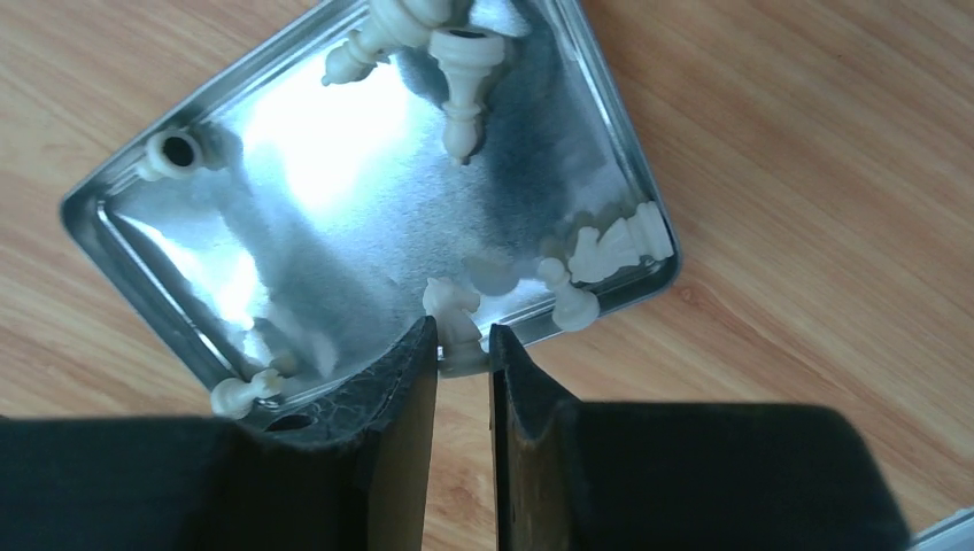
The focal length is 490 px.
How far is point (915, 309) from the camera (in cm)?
15.4
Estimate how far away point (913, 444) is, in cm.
17.8
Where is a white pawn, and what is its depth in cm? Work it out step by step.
Location: (577, 303)
Opposite edges: (538, 272), (590, 324)
Size in the image = sqrt((590 - 538)^2 + (324 - 272)^2) = 74 px
Physical size ≈ 2.4 cm
Distance = focal length * physical size / size in the image = 490 * 2.4 / 74 = 15.9 cm
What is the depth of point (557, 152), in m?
0.15
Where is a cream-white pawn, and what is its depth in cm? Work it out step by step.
Location: (234, 395)
Opposite edges: (212, 404), (281, 387)
Size in the image = sqrt((281 - 212)^2 + (404 - 387)^2) = 71 px
Physical size ≈ 2.8 cm
Distance = focal length * physical size / size in the image = 490 * 2.8 / 71 = 19.3 cm
